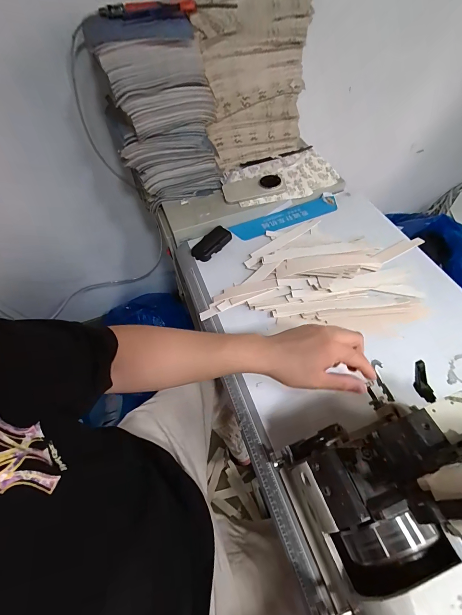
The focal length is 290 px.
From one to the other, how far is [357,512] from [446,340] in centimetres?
37.7

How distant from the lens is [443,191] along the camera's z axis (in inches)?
60.45

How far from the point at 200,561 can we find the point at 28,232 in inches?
46.31

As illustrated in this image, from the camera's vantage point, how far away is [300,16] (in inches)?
23.35

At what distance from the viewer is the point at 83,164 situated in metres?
0.860

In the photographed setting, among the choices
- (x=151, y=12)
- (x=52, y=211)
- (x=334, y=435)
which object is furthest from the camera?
(x=52, y=211)

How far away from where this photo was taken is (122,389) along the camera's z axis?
38.7cm

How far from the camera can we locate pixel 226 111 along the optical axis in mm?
694

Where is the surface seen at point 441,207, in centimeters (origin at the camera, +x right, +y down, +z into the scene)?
(114.2, -54.4, 157.8)

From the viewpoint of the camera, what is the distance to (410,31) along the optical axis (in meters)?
0.852

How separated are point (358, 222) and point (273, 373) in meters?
0.497

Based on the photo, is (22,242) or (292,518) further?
(22,242)

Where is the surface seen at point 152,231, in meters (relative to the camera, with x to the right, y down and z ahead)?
(-0.293, -0.283, 1.085)

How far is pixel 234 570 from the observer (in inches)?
17.81

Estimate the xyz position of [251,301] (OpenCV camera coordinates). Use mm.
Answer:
(43, -13, 603)

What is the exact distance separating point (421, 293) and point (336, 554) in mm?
484

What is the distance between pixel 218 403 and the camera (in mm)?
681

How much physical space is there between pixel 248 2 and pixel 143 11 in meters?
0.193

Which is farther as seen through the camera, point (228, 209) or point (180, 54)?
point (228, 209)

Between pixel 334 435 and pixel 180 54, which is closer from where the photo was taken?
pixel 334 435

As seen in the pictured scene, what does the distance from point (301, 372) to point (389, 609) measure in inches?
8.88

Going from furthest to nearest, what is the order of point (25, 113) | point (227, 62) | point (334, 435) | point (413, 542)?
point (25, 113) > point (227, 62) > point (334, 435) > point (413, 542)

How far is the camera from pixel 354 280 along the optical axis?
60.2cm
